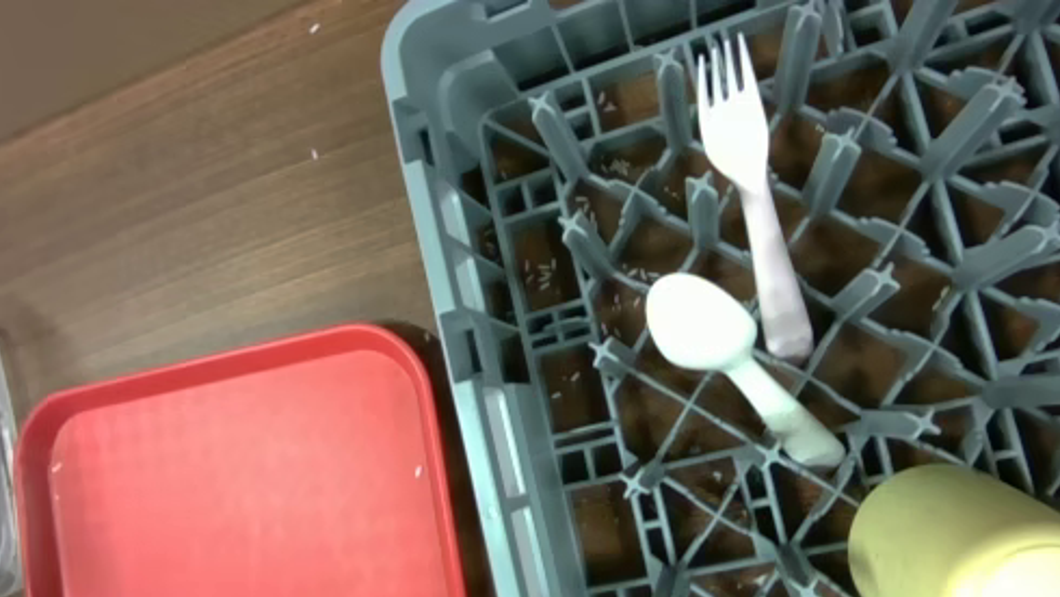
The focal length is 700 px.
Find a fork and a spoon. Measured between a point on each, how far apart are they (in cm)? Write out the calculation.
Fork: at (727, 87), depth: about 26.6 cm
Spoon: at (701, 325), depth: about 24.2 cm
Offset in the image plane: about 9.4 cm
Depth offset = 26.6 - 24.2 = 2.4 cm
Total distance = sqrt(offset in the image plane^2 + depth offset^2) = sqrt(9.4^2 + 2.4^2) = 9.7 cm
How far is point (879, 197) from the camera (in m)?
0.330
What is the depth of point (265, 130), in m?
0.429
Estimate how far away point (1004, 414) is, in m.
0.305
